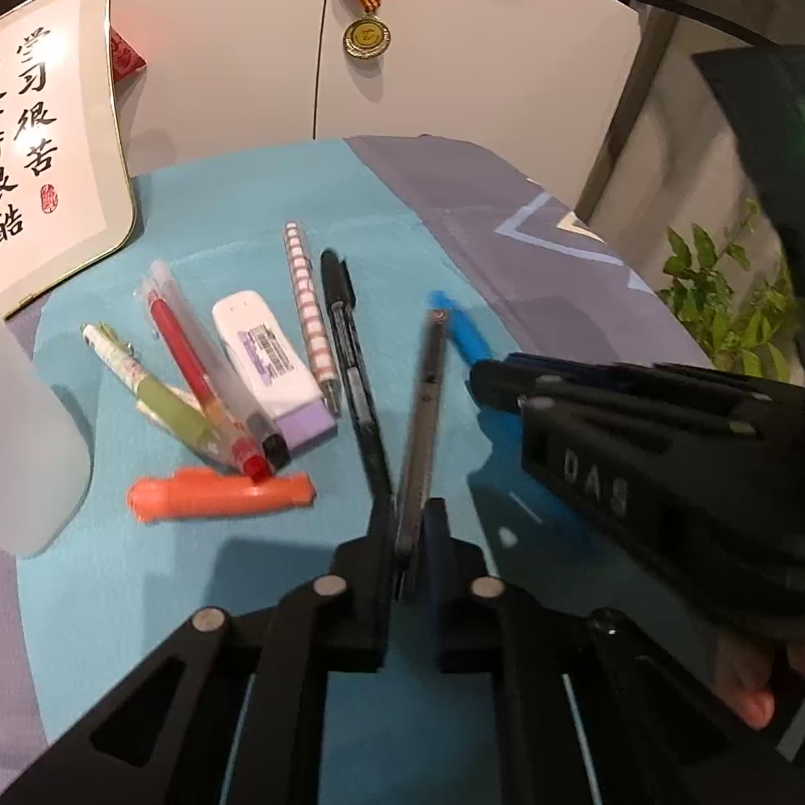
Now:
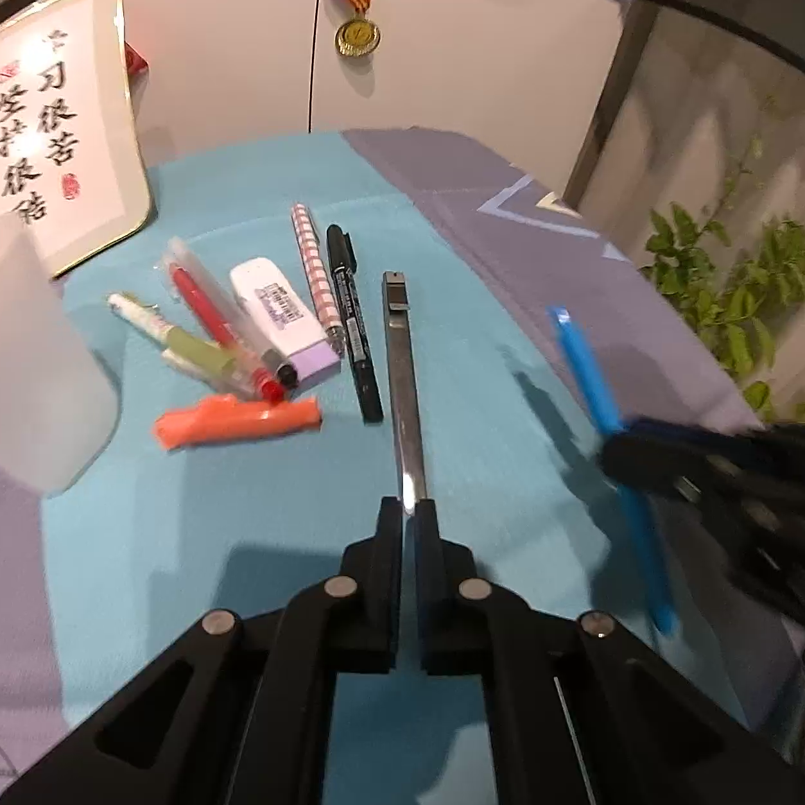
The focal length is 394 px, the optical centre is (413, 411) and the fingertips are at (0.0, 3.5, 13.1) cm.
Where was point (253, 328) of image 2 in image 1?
[236, 384]
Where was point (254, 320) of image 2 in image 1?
[238, 371]
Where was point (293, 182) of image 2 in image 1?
[288, 198]
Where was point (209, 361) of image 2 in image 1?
[184, 425]
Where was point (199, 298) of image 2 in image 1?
[178, 340]
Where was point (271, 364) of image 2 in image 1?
[256, 433]
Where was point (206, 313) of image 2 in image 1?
[184, 360]
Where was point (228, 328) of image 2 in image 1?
[208, 381]
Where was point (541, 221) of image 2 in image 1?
[562, 246]
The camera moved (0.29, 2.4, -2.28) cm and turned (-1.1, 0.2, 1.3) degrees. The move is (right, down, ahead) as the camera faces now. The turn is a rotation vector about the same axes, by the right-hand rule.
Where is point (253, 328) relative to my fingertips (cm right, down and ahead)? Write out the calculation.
Same point in image 1: (236, 384)
Lens distortion: too large to triangulate
Estimated depth ≈ 15.7 cm
Right of the camera ≈ -6.9 cm
Down from the camera ≈ -3.5 cm
Offset = (right, down, depth) − fingertips = (-6.9, -3.5, 15.7) − (0.0, 3.5, 13.1) = (-6.9, -7.0, 2.6) cm
Would closing now pinch that exact spot? no
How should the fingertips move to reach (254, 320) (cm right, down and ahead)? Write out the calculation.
Same point in image 1: (238, 371)
Lens distortion: too large to triangulate
Estimated depth ≈ 16.1 cm
Right of the camera ≈ -7.0 cm
Down from the camera ≈ -4.0 cm
Offset = (right, down, depth) − fingertips = (-7.0, -4.0, 16.1) − (0.0, 3.5, 13.1) = (-7.0, -7.5, 3.0) cm
Would closing now pinch that exact spot? no
